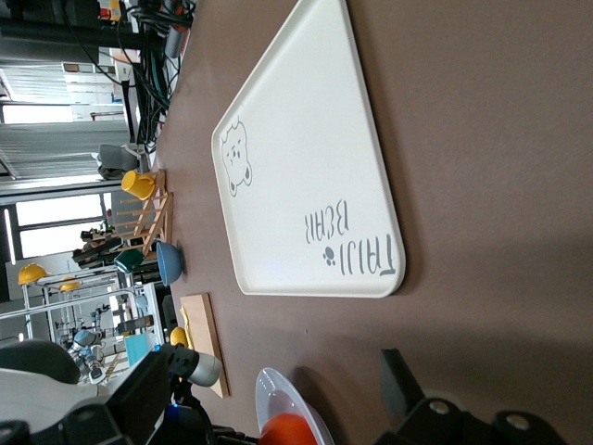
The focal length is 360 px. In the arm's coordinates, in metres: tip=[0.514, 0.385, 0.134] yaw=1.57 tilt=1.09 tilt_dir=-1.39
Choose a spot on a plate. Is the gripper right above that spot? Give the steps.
Plate: pixel (279, 398)
Where the gripper would land: (466, 289)
Gap right in the image: about -0.227 m
Gap up in the image: about -0.245 m
Image right, in the arm's axes = (cos(yaw), sin(yaw)) = (cos(1.57), sin(1.57)) = (0.001, 1.000)
Image up, in the arm's axes = (-sin(yaw), cos(yaw)) = (-1.000, 0.001)
Move = gap right * image right + gap up * image up = -0.227 * (0.001, 1.000) + (-0.245) * (-1.000, 0.001) = (0.245, -0.227) m
Goal = tip + move = (0.514, 0.385) + (0.245, -0.227) = (0.759, 0.158) m
Distance to move = sqrt(0.245^2 + (-0.227)^2) = 0.334 m
Lined up (within 0.02 m)? 0.334 >= 0.02, so no
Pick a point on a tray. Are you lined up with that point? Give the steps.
Tray: pixel (308, 201)
Where the gripper would land: (466, 289)
Gap right in the image: about -0.186 m
Gap up in the image: about 0.023 m
Image right, in the arm's axes = (cos(yaw), sin(yaw)) = (cos(1.57), sin(1.57)) = (0.001, 1.000)
Image up, in the arm's axes = (-sin(yaw), cos(yaw)) = (-1.000, 0.001)
Move = gap right * image right + gap up * image up = -0.186 * (0.001, 1.000) + 0.023 * (-1.000, 0.001) = (-0.023, -0.186) m
Goal = tip + move = (0.514, 0.385) + (-0.023, -0.186) = (0.491, 0.199) m
Distance to move = sqrt((-0.023)^2 + (-0.186)^2) = 0.187 m
Lined up (within 0.02 m)? 0.187 >= 0.02, so no
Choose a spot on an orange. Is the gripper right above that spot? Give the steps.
Orange: pixel (284, 428)
Where the gripper would land: (466, 289)
Gap right in the image: about -0.184 m
Gap up in the image: about -0.251 m
Image right, in the arm's axes = (cos(yaw), sin(yaw)) = (cos(1.57), sin(1.57)) = (0.001, 1.000)
Image up, in the arm's axes = (-sin(yaw), cos(yaw)) = (-1.000, 0.001)
Move = gap right * image right + gap up * image up = -0.184 * (0.001, 1.000) + (-0.251) * (-1.000, 0.001) = (0.251, -0.184) m
Goal = tip + move = (0.514, 0.385) + (0.251, -0.184) = (0.765, 0.201) m
Distance to move = sqrt(0.251^2 + (-0.184)^2) = 0.311 m
Lined up (within 0.02 m)? 0.311 >= 0.02, so no
